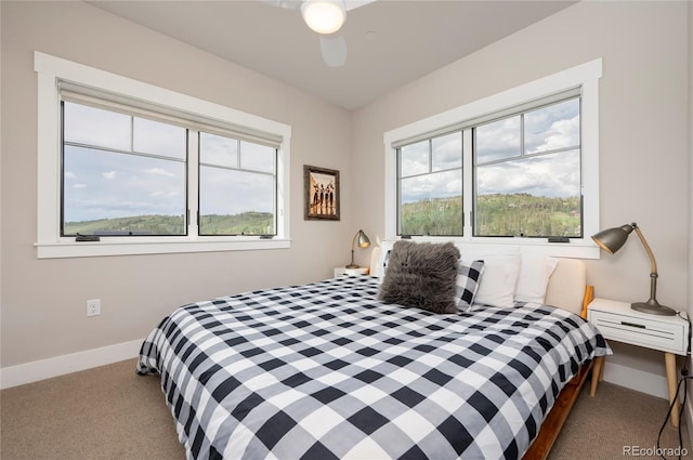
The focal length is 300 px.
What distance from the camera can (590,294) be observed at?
2.13 meters

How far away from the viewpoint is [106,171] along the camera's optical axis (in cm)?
251

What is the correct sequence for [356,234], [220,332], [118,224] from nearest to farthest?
[220,332]
[118,224]
[356,234]

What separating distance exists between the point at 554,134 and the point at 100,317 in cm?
394

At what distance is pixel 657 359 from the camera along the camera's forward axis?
6.48 feet

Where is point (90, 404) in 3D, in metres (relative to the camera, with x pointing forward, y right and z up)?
(1.86, -1.58, -1.07)

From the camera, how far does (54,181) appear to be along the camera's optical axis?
2215 millimetres

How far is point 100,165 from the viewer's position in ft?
8.14

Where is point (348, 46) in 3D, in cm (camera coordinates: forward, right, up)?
(273, 1, 166)

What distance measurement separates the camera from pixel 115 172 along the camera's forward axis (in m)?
2.55

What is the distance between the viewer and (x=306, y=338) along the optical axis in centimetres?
142

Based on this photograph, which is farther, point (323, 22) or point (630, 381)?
point (630, 381)

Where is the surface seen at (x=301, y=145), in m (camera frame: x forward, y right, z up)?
(3.67, -0.54, 1.02)

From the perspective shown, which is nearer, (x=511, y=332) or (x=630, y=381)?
(x=511, y=332)

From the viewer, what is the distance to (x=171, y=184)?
2.84m

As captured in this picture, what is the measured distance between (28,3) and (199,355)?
9.07 feet

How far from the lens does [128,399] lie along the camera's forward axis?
1.91m

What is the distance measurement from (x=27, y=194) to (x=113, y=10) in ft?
5.09

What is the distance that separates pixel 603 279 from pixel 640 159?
2.80 ft

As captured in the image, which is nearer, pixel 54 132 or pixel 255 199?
pixel 54 132

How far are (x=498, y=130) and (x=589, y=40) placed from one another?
841 millimetres

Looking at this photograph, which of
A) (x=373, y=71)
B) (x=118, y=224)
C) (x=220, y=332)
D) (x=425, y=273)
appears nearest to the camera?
(x=220, y=332)

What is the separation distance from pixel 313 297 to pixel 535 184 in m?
2.09
